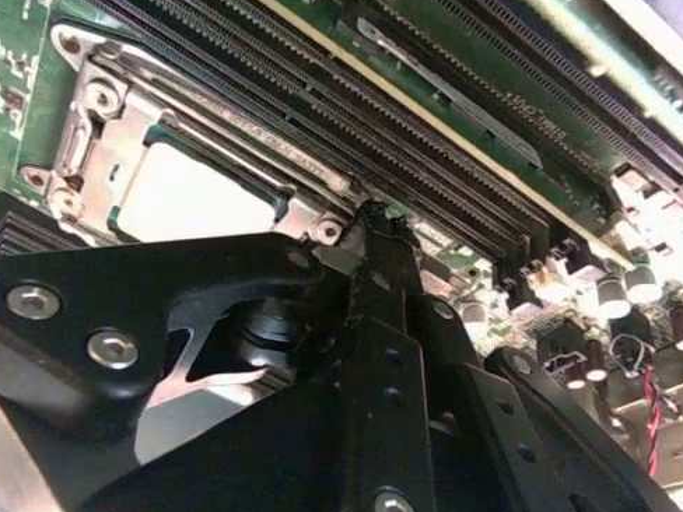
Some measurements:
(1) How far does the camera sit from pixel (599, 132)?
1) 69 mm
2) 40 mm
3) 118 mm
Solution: 3)
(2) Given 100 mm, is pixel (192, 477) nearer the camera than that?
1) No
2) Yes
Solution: 2)
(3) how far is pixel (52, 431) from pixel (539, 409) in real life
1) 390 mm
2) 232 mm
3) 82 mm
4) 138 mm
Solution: 3)
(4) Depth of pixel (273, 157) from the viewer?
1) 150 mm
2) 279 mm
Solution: 1)
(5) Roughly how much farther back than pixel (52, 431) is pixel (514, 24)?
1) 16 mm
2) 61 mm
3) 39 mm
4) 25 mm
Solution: 3)
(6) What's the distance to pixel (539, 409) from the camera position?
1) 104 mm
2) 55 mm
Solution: 1)
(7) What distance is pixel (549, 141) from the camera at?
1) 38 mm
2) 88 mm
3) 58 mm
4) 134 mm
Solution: 4)
